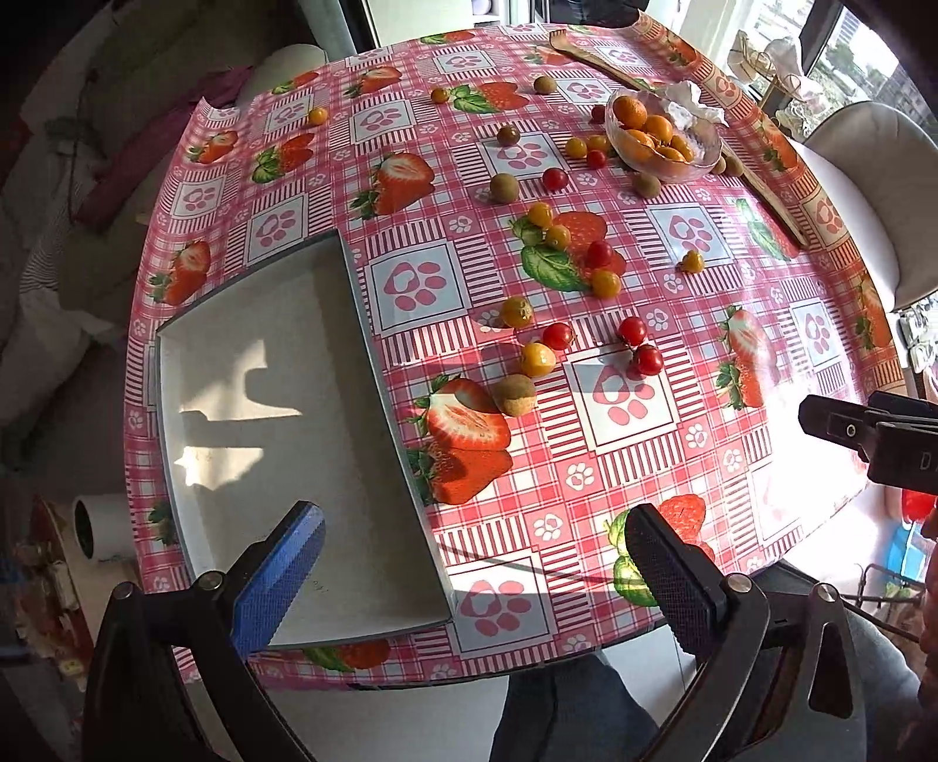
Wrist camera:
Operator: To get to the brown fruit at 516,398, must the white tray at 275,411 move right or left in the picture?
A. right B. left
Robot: A
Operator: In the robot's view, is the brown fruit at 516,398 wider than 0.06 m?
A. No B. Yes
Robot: A
